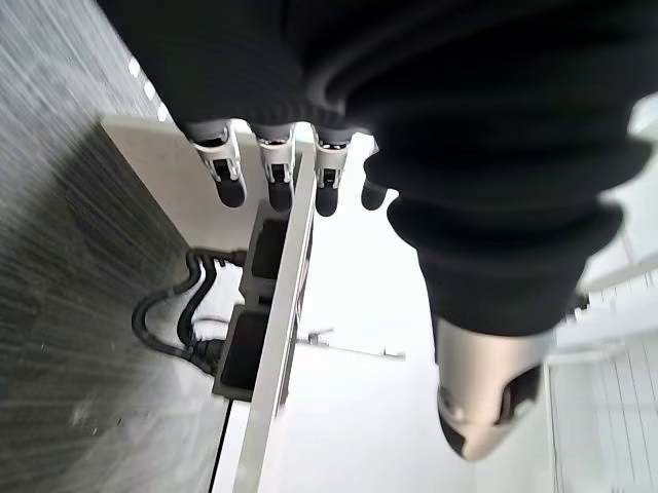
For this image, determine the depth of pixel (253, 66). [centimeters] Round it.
7 centimeters.
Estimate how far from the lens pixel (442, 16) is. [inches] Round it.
2 inches.
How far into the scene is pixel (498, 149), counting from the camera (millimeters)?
47 millimeters.
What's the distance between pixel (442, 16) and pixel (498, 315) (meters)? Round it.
0.05 meters.
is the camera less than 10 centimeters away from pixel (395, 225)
Yep.
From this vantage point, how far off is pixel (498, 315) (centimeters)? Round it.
6 centimeters.
